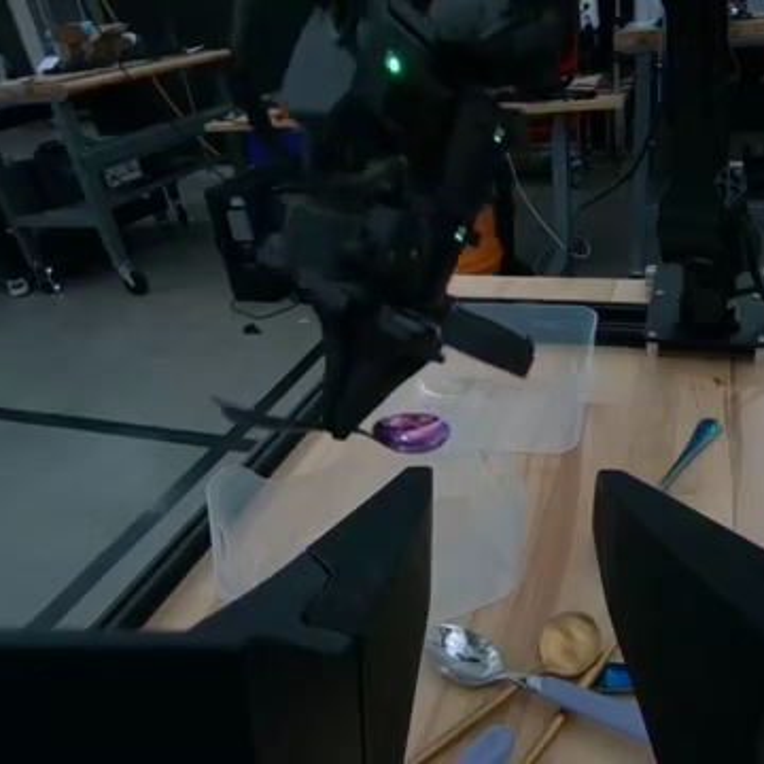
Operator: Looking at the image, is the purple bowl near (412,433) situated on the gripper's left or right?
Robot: Left.
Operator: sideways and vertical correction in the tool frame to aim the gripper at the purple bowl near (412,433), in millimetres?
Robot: Left: 46mm, then down: 134mm.
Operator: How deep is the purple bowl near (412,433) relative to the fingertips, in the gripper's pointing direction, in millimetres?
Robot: 335mm.
